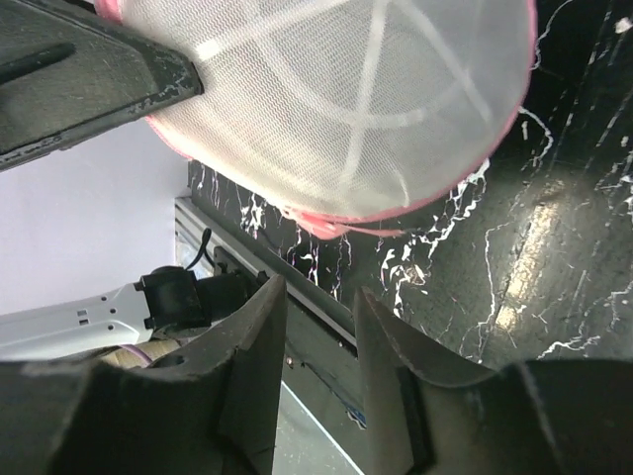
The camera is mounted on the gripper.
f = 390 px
The z-distance from the camera to the bag seen at (345, 109) is 125 millimeters.
Looking through the camera, point (609, 277) is about 212 millimeters away.
Of point (10, 228) and point (360, 237), the one farther from the camera is point (10, 228).
The range from the camera to point (433, 236) is 301 millimeters.
From the viewpoint, point (197, 175) is farther than point (596, 401) by approximately 638 millimeters.
From the lens, point (104, 345) is about 429 millimeters away.
